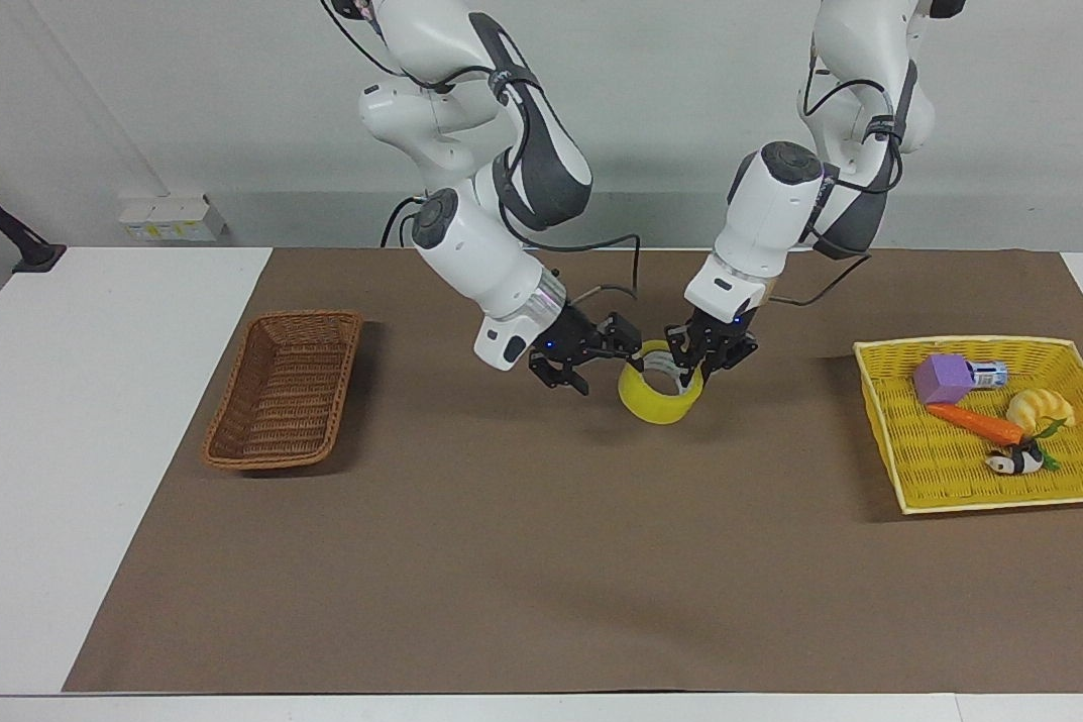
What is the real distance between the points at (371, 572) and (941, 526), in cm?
81.7
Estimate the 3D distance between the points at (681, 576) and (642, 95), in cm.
129.1
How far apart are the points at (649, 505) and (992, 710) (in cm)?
50.1
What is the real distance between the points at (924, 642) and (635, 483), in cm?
44.2
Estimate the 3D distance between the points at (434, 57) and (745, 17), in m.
1.051
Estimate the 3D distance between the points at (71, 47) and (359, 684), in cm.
172.1
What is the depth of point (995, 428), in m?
0.969
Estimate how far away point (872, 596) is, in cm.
85.2
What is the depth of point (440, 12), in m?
0.694
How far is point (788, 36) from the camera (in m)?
1.540
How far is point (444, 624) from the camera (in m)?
0.823
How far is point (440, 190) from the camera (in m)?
0.649
